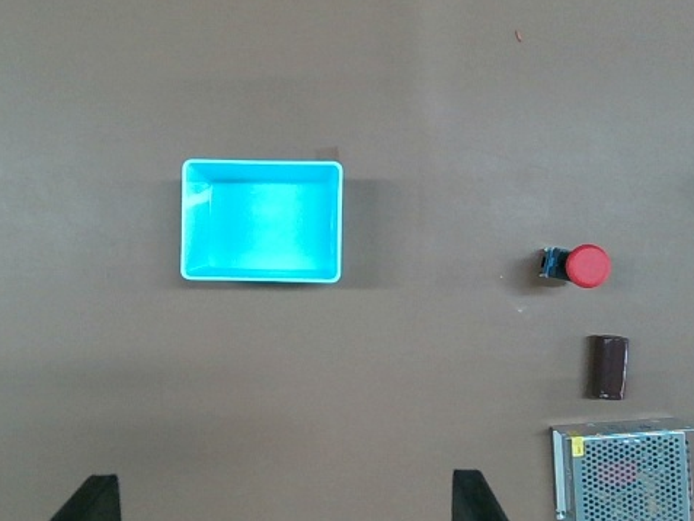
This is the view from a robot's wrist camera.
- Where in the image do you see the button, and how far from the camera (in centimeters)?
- <585, 267>, 51 cm
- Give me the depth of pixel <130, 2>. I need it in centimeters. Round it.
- 56 cm
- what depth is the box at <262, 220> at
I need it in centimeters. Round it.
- 58 cm
